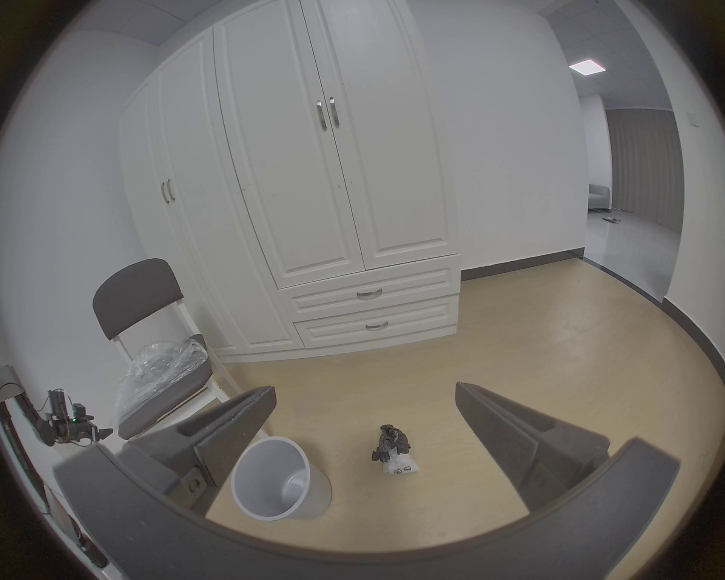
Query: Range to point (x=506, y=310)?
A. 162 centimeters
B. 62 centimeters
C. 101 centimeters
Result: C. 101 centimeters
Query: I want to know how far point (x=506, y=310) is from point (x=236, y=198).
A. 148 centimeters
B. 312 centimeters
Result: A. 148 centimeters
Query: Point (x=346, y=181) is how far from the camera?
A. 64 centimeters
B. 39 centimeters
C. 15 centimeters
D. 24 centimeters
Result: A. 64 centimeters
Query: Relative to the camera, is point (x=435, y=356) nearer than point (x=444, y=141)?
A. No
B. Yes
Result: A. No
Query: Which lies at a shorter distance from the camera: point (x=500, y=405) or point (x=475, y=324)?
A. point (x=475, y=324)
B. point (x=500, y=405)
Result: B. point (x=500, y=405)
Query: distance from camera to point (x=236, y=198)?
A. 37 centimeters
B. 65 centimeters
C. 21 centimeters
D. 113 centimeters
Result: B. 65 centimeters
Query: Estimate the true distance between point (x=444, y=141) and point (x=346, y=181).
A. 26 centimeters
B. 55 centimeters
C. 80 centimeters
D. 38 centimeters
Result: D. 38 centimeters
